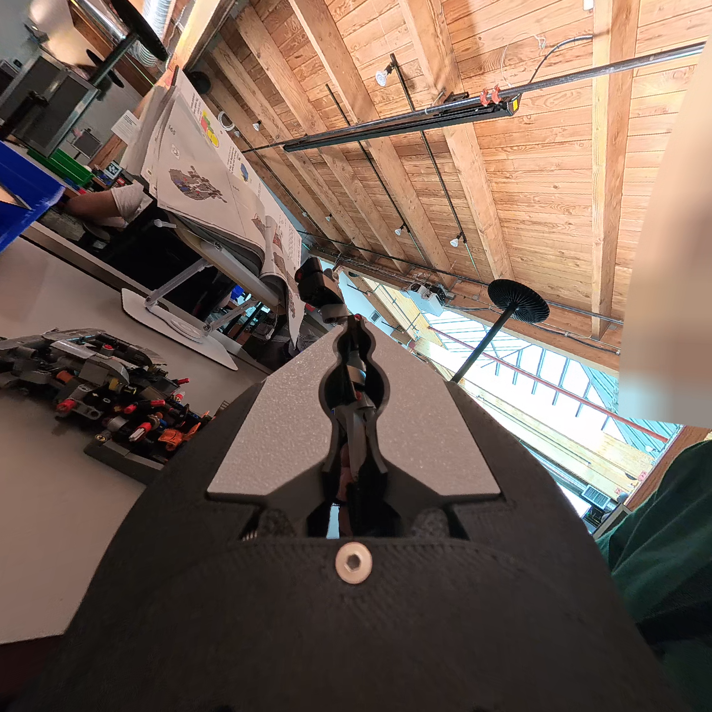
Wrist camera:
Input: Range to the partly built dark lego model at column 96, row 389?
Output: approximately 224 millimetres
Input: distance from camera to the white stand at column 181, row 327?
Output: approximately 584 millimetres
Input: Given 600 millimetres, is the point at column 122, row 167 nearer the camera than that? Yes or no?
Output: yes
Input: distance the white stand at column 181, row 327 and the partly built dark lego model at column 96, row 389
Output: approximately 397 millimetres
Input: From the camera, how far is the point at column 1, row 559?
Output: approximately 130 millimetres
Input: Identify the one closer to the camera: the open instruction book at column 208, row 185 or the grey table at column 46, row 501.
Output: the grey table
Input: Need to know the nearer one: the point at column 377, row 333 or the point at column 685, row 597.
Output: the point at column 377, row 333
